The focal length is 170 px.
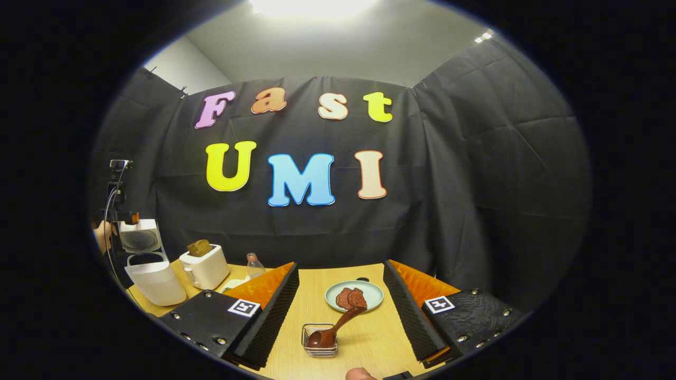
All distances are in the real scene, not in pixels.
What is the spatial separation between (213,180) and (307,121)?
2.151 ft

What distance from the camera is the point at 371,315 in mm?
362

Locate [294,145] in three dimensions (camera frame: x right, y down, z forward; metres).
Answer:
(-0.234, -0.286, 0.853)

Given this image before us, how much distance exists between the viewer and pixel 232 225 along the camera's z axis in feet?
2.503

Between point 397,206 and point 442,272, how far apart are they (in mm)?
477

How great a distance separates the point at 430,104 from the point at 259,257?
1.497 meters

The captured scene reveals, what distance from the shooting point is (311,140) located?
2.860 ft

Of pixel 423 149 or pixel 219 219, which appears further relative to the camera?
pixel 423 149

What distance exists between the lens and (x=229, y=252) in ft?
2.454

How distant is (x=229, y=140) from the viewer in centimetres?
78.1

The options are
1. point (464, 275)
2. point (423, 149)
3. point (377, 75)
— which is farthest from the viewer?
point (377, 75)

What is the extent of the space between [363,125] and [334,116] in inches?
7.26

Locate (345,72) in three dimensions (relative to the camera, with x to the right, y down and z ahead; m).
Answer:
(0.050, -1.114, 1.045)

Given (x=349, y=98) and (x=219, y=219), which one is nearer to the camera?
(x=219, y=219)

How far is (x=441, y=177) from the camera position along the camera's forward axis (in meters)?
0.770

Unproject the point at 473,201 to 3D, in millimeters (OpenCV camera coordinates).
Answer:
(612, 47, 589)

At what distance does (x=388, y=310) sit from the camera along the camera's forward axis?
14.91 inches

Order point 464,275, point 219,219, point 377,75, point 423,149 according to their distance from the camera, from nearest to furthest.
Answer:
point 464,275 → point 219,219 → point 423,149 → point 377,75

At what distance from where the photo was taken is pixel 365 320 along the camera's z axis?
346 millimetres

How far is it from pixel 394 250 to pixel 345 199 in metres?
0.428

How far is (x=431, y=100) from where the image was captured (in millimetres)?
858

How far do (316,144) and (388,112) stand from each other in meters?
0.558

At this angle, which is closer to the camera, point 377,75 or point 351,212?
point 351,212
